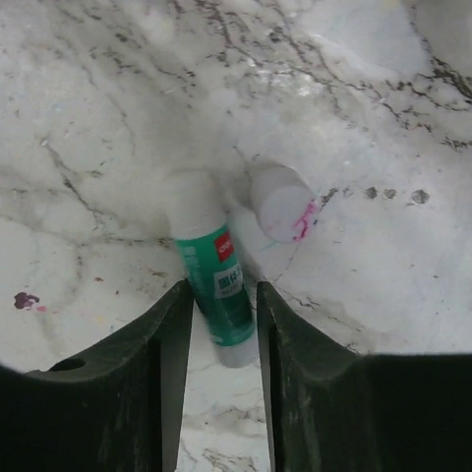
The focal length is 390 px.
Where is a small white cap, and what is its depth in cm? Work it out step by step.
Pixel: (284, 202)
Edge pixels: (256, 214), (312, 191)
Span in the image = sqrt((312 - 256)^2 + (214 - 191)^2) = 61 px
True span: about 1.8 cm
Distance = focal length * true span / span in the image = 390 * 1.8 / 61 = 11.5 cm
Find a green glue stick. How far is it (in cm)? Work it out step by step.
Pixel: (197, 215)
Edge pixels: (186, 276), (238, 261)
Span in the image = sqrt((238 - 186)^2 + (276 - 261)^2) = 54 px
True span: about 1.8 cm
Distance = focal length * true span / span in the image = 390 * 1.8 / 54 = 13.0 cm
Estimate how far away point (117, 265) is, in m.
0.145
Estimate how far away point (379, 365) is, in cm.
3.3
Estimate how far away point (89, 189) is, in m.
0.131
